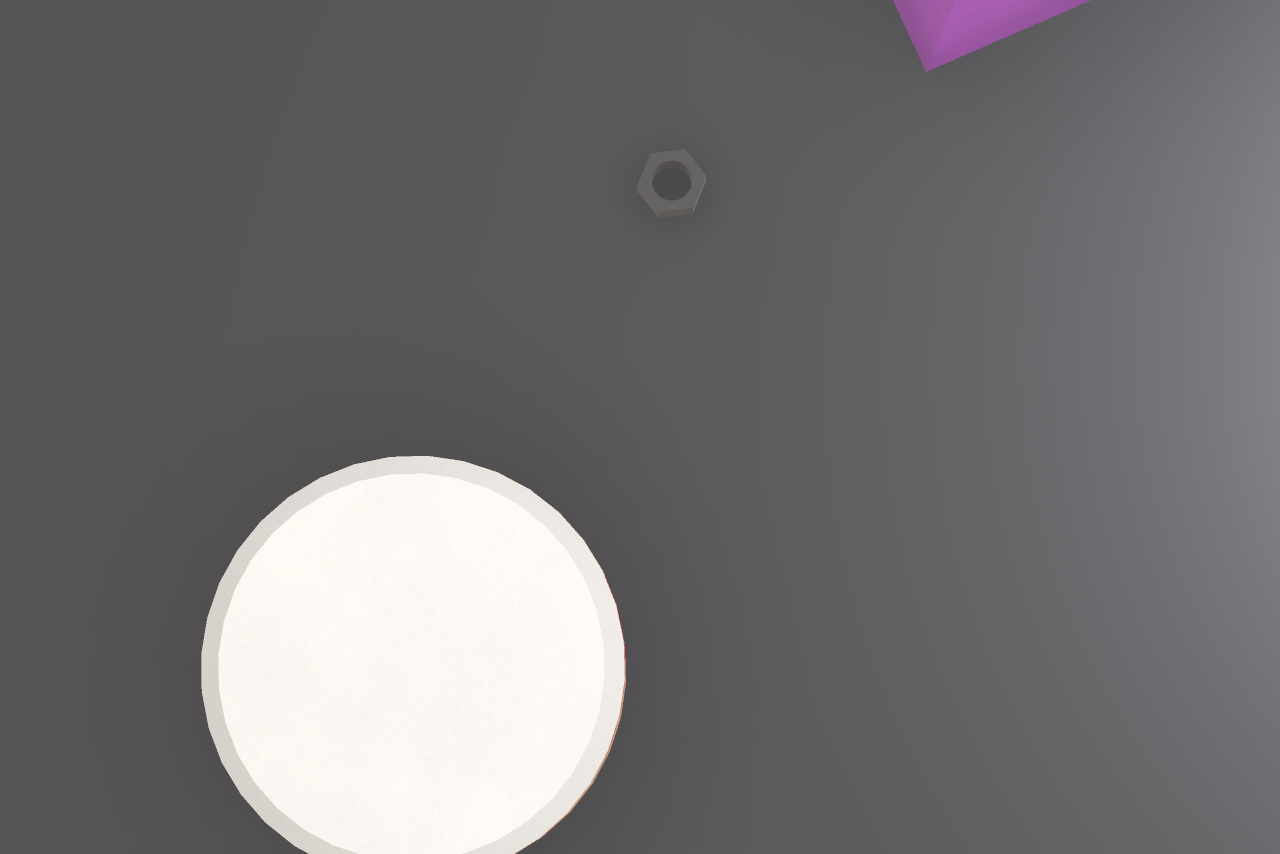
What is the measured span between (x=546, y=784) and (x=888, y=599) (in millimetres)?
88

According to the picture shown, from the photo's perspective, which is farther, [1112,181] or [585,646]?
[1112,181]

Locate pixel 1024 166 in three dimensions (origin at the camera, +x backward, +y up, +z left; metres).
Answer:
(-0.626, 0.056, -0.083)

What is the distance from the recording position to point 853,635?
2.016 feet

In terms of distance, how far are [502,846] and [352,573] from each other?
2.44 inches

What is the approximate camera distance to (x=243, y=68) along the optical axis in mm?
629

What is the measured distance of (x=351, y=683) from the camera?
57.8cm

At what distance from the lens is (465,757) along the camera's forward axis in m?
0.577

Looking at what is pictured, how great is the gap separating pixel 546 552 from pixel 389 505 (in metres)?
0.033

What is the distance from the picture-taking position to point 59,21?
630 millimetres

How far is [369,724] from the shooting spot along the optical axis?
57.7 centimetres

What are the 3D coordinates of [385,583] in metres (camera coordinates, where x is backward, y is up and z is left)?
(-0.581, -0.031, 0.051)

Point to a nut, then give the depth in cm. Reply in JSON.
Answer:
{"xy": [678, 162], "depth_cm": 62.0}

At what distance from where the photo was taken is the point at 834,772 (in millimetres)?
611

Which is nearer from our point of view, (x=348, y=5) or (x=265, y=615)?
(x=265, y=615)

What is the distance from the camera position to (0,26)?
630 millimetres

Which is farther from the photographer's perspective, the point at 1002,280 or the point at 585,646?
the point at 1002,280

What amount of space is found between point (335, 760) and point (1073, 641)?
6.21 inches
